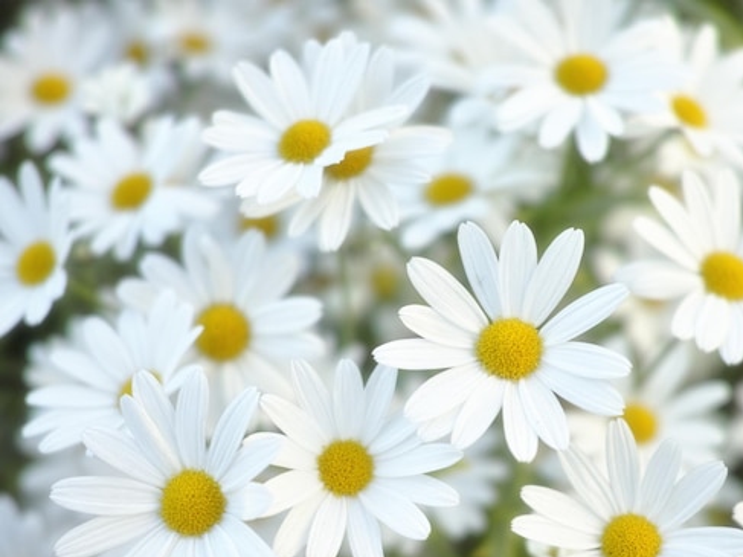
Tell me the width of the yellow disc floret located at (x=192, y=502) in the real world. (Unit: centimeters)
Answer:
A grasp on the yellow disc floret located at (x=192, y=502) requires a jaw opening of about 1.4 cm.
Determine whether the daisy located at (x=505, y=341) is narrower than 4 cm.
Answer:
no
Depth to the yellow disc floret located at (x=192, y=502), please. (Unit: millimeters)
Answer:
In camera coordinates, the yellow disc floret located at (x=192, y=502) has a depth of 310 mm.
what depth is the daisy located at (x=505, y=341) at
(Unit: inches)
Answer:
The daisy located at (x=505, y=341) has a depth from the camera of 12.6 in.
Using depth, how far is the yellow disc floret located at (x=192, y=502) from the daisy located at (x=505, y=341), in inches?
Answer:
The yellow disc floret located at (x=192, y=502) and the daisy located at (x=505, y=341) sit about 2.9 in from each other.
